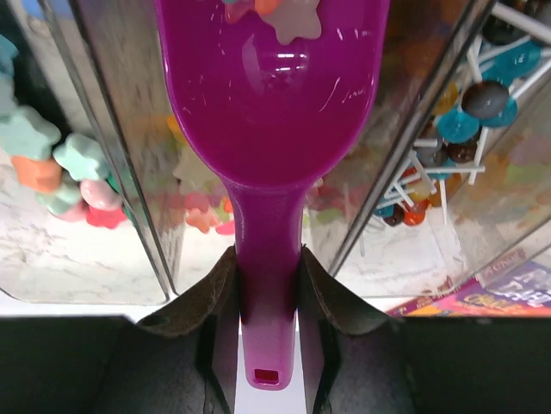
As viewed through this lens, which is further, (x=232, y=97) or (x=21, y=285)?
(x=21, y=285)

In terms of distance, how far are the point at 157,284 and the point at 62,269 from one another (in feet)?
0.26

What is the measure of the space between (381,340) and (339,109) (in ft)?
0.24

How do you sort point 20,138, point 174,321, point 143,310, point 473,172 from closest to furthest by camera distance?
point 174,321 < point 20,138 < point 473,172 < point 143,310

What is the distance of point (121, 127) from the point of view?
0.286 feet

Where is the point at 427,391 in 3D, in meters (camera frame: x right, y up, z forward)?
(0.014, -0.016, 0.030)

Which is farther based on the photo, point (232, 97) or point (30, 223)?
point (30, 223)

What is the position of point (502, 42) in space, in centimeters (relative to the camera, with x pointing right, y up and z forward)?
(7.6, 5.5, 11.1)

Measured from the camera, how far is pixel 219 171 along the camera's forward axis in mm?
101

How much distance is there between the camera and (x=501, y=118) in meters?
0.14

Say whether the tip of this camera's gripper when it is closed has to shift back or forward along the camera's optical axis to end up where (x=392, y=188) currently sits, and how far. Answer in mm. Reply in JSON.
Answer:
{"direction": "forward", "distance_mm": 32}

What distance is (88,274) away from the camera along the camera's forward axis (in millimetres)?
286

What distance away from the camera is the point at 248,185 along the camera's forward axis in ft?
0.34

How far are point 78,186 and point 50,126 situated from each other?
0.04 meters

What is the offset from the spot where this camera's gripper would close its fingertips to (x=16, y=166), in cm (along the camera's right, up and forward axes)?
(-11.8, 4.0, 0.6)

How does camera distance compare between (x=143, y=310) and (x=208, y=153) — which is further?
(x=143, y=310)

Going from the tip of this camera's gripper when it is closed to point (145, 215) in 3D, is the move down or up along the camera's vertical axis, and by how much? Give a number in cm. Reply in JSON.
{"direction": "up", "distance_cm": 1.8}

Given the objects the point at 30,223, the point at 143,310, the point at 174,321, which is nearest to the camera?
the point at 174,321

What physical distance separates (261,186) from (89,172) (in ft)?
0.33

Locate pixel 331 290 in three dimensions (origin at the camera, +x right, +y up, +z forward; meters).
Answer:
(0.016, -0.023, 0.093)

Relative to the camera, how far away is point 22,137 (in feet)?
0.46

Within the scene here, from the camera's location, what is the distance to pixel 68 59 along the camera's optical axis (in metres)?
0.07

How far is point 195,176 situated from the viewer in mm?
166

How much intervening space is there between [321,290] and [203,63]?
70mm

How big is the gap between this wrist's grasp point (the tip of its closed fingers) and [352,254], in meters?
0.15

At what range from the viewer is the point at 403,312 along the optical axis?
0.39m

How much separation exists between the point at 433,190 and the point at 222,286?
14.5 centimetres
